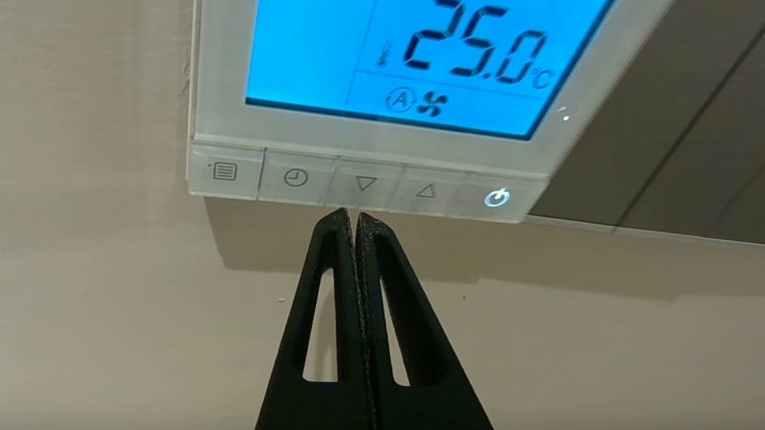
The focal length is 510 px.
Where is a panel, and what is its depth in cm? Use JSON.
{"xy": [219, 72], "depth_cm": 10.0}
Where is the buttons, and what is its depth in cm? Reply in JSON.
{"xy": [365, 184], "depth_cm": 12.3}
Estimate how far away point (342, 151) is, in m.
0.12
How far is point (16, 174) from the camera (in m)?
0.13
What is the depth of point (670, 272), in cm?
18.7
